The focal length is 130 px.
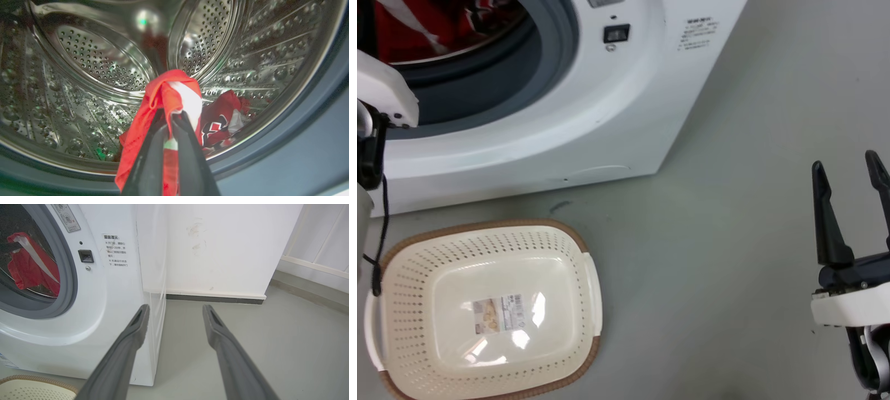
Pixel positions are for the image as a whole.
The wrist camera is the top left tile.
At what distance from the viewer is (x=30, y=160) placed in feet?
0.369

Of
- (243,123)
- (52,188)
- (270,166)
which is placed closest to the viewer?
(52,188)

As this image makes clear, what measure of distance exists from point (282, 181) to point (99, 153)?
0.235 metres

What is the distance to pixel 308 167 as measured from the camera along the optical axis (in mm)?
133

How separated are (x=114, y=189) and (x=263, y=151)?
0.655ft

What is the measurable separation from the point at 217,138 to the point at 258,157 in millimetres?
73

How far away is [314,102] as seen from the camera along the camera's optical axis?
0.151 m

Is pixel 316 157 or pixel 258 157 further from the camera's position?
pixel 258 157

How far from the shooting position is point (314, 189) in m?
0.122

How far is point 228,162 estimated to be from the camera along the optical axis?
198 millimetres

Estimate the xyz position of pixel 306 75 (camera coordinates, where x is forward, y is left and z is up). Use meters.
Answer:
(0.174, -0.182, 0.027)

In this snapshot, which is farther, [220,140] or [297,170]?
[220,140]

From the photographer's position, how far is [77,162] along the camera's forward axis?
6.08 inches

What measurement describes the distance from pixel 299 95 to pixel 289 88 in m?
0.023

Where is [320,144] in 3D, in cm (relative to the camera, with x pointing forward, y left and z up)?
(12.9, -15.3, -5.2)

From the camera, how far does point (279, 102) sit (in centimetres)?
19.7

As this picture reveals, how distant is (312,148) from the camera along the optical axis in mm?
135
